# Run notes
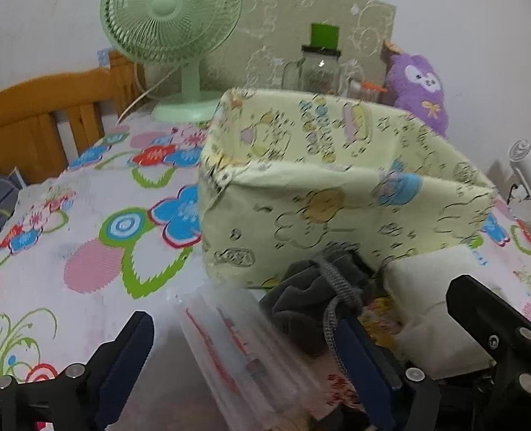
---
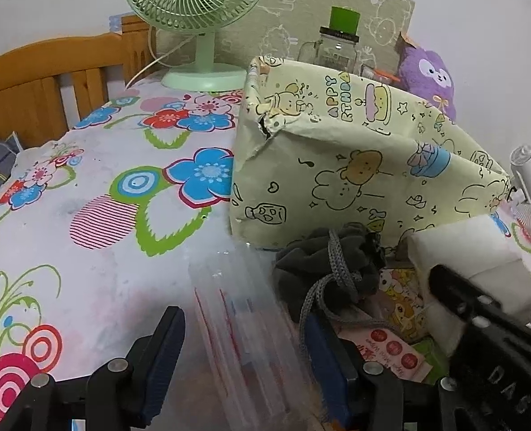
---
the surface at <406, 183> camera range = 0.142 metres
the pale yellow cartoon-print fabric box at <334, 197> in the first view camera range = 0.132 metres
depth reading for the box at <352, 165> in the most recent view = 0.133 metres
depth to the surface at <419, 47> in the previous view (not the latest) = 0.483 metres
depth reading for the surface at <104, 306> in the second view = 0.135 metres
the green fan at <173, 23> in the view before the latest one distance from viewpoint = 0.303 metres
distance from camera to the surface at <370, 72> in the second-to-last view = 0.538 metres
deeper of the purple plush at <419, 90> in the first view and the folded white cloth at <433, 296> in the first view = the purple plush
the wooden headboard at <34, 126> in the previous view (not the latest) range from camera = 0.549 metres
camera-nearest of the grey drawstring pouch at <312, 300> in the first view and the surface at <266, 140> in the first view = the grey drawstring pouch at <312, 300> in the first view
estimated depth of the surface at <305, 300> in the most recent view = 0.124 metres
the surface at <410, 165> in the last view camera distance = 0.132 metres
